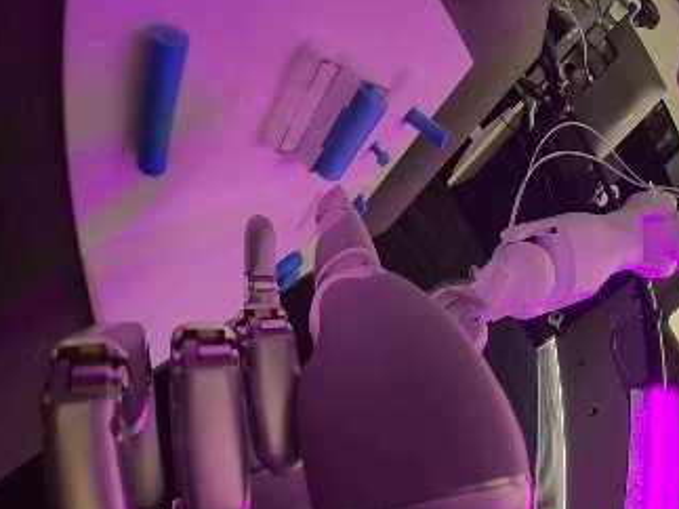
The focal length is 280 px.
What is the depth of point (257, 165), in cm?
17.9
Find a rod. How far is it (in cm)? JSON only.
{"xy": [160, 99], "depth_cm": 8.1}
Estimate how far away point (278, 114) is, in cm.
15.1
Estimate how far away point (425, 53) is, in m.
0.201
